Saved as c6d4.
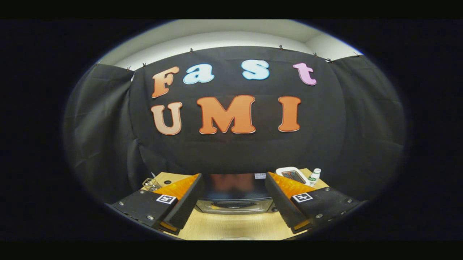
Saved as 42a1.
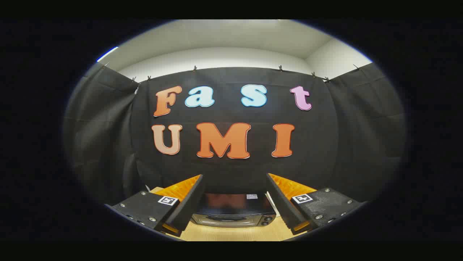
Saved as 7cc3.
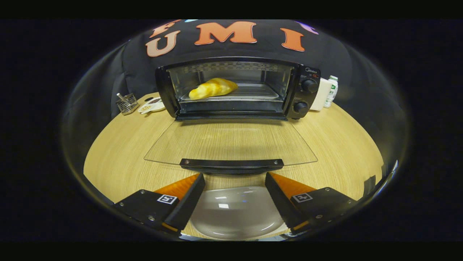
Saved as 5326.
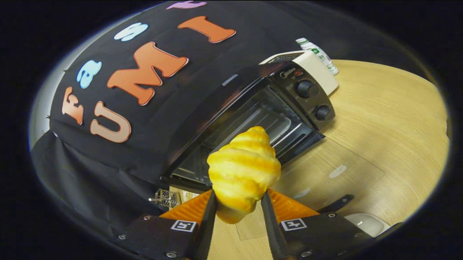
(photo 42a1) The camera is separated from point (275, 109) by 33.0 inches.
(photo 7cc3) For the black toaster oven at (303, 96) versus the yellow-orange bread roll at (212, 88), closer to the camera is the black toaster oven.
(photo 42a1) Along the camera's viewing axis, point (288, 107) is 33.1 inches out.
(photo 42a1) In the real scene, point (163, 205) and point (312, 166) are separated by 42.4 inches, point to point.
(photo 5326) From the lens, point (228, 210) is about 4.5 inches away.
